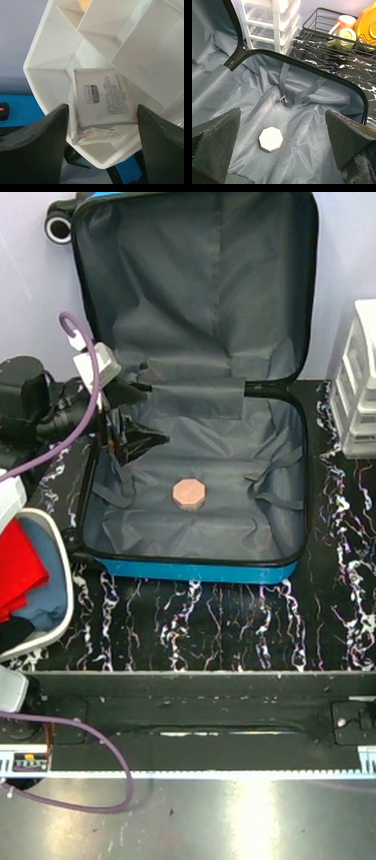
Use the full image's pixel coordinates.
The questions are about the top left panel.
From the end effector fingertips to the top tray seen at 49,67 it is 13.7 centimetres.
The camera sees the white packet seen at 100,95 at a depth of 14.4 centimetres.
